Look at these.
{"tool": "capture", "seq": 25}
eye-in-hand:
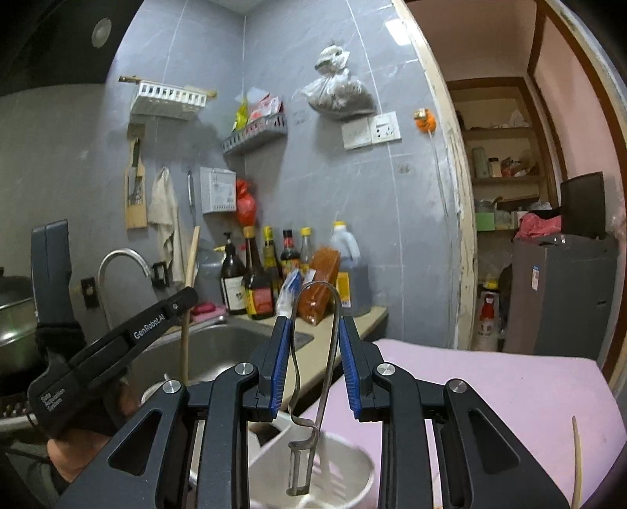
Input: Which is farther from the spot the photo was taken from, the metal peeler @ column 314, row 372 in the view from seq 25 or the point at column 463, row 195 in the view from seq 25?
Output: The point at column 463, row 195 in the view from seq 25
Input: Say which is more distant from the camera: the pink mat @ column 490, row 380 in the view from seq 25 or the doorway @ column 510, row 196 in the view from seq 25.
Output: The doorway
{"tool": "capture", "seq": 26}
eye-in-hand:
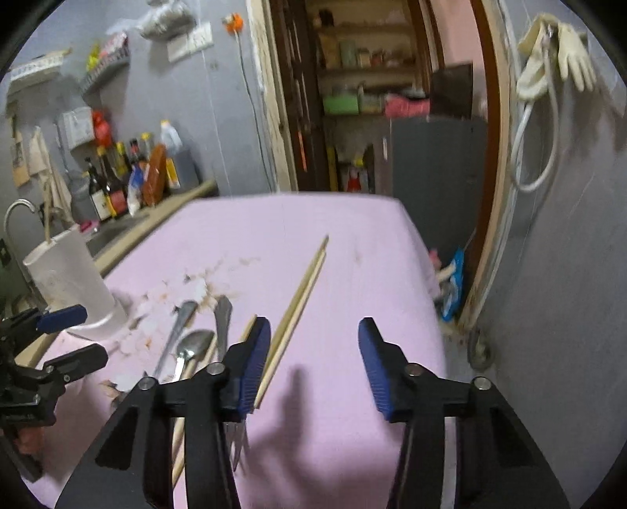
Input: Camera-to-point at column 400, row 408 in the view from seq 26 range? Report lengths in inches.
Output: 2.4 inches
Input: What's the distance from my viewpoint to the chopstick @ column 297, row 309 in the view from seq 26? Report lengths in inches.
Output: 8.4 inches
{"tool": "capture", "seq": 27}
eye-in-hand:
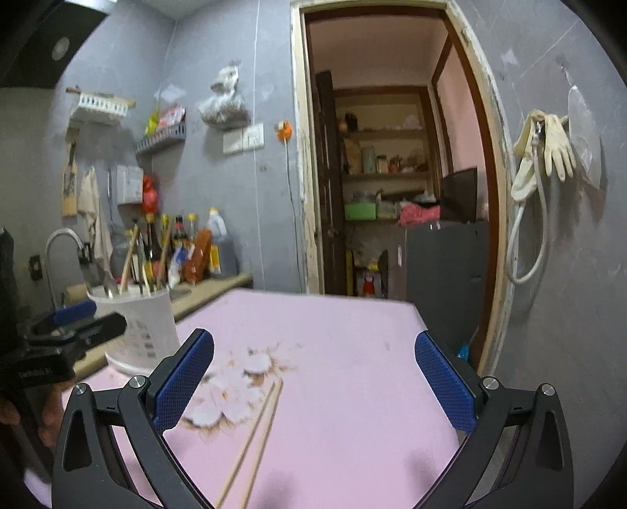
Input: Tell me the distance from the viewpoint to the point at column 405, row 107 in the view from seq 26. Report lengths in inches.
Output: 49.9 inches
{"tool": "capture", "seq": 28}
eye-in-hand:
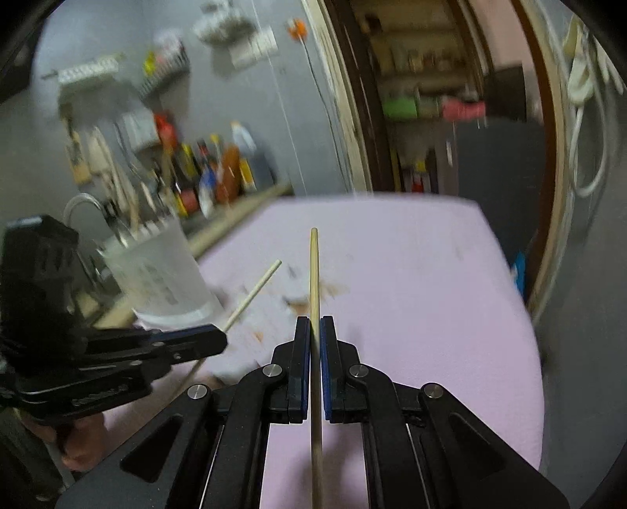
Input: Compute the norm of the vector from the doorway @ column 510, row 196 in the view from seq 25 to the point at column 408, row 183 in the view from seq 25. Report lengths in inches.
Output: 56.6 inches
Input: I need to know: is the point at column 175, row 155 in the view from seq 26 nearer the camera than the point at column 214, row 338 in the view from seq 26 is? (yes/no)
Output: No
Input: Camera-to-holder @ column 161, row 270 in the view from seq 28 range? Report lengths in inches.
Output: 8.8 inches
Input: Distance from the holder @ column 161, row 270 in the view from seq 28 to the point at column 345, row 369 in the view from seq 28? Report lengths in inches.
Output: 8.9 inches
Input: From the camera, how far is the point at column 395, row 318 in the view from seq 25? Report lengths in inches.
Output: 25.7 inches
